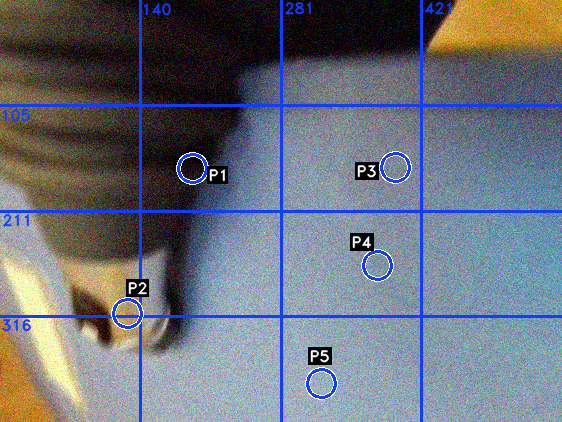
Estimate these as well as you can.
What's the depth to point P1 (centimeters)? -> Roughly 7.8cm from the viewpoint.
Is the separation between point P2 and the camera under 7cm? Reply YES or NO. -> NO
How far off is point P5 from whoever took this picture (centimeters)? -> It's roughly 9.9cm from the lens.
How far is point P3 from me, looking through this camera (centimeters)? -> Approximately 6.8cm.
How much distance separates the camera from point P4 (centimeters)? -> Approximately 7.7cm.
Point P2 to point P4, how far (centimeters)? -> roughly 9.1cm
